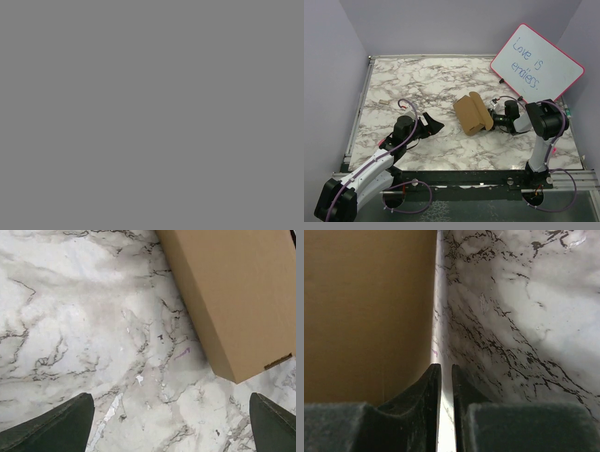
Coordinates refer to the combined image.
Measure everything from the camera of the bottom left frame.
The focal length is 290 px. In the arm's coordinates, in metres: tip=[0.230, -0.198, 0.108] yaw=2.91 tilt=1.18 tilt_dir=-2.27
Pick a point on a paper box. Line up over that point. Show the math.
Paper box: at (240, 285)
Where the gripper would land: (75, 396)
Offset right in the image ≈ 0.100 m
Offset up in the image ≈ 0.091 m
Image right, in the arm's axes = (cos(yaw), sin(yaw)) = (cos(2.91), sin(2.91)) = (-0.973, 0.230)
Image up, in the arm's axes = (-sin(yaw), cos(yaw)) = (-0.230, -0.973)
Move = offset right · image right + offset up · image up = 0.100 · (-0.973, 0.230) + 0.091 · (-0.230, -0.973) = (-0.118, -0.066) m
New position = tip + move = (0.230, -0.198) + (-0.118, -0.066) = (0.112, -0.264) m
Distance to move = √((-0.118)² + (-0.066)²) = 0.135 m
Already lined up (within 0.02 m)? 0.135 ≥ 0.02, so no
